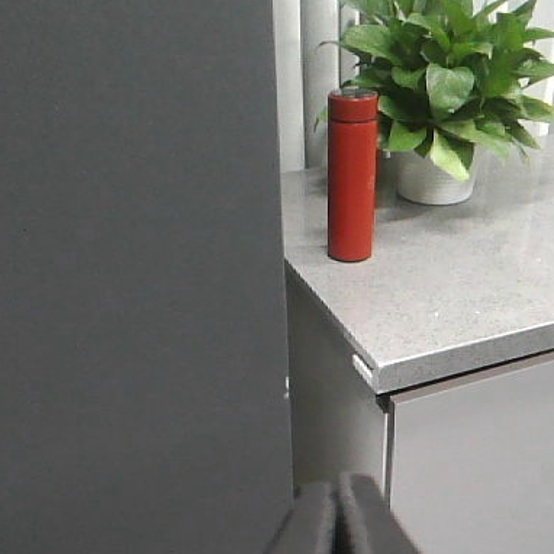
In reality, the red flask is 6 centimetres wide.
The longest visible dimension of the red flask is 23 centimetres.
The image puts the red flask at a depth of 92 centimetres.
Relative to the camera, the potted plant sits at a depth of 96 centimetres.
